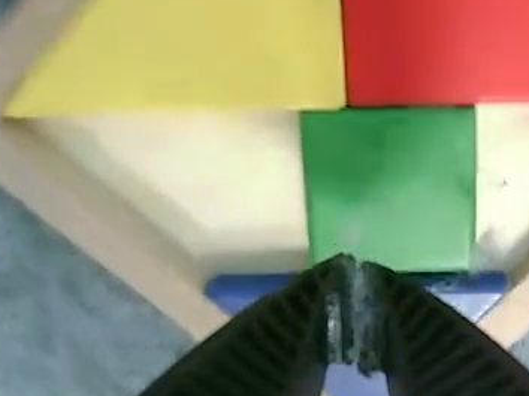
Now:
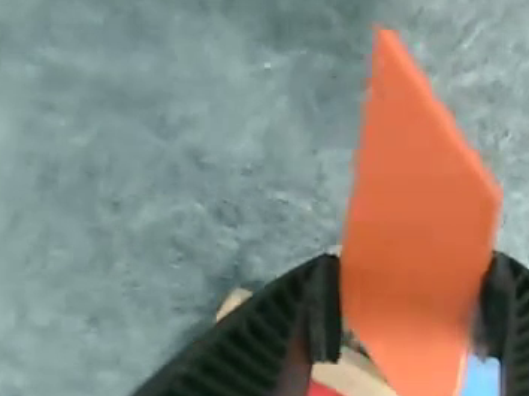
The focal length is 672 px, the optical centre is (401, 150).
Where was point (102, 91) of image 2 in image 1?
out of view
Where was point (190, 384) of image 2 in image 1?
on the gripper
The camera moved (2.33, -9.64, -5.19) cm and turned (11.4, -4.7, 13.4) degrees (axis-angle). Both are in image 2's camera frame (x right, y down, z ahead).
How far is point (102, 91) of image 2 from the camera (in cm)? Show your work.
Match in image 1: out of view, so can't triangulate
Estimated depth ≈ 18.4 cm
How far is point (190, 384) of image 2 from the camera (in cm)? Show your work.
Match in image 1: it moves with the camera, so can't triangulate
Estimated depth ≈ 8.9 cm
